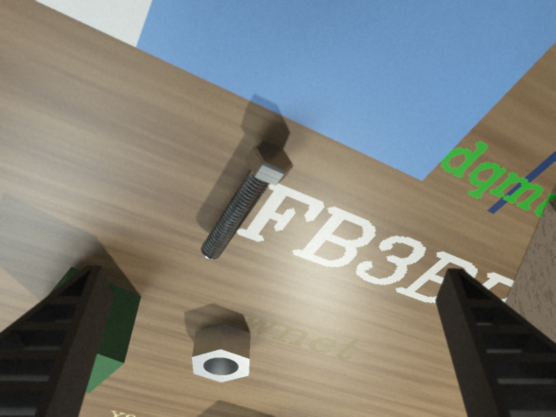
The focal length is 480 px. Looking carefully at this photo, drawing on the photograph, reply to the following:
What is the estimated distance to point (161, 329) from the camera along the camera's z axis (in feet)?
0.73

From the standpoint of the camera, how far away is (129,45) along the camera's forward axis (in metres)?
0.13

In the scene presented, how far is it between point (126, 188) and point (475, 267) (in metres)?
0.14

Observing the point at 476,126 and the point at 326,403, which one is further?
the point at 326,403

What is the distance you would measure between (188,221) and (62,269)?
61 mm

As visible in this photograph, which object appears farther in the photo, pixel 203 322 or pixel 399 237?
pixel 203 322

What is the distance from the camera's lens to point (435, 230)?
0.584 feet

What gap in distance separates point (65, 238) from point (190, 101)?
8.0 cm

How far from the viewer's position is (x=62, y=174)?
15.9cm

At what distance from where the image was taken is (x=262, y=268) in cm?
19.3

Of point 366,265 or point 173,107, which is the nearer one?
point 173,107

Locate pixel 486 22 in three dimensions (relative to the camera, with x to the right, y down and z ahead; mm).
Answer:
(55, -49, 125)

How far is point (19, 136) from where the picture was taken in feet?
0.49

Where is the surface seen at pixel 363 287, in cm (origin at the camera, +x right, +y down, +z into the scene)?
(3.6, 3.4, 20.1)

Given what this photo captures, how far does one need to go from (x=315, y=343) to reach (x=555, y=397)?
0.15m

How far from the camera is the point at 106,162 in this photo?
15.6 centimetres

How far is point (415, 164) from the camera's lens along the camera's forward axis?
0.16m

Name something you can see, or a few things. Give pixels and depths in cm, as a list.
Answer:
- nut (224,347): 21.0 cm
- bolt (261,174): 14.3 cm
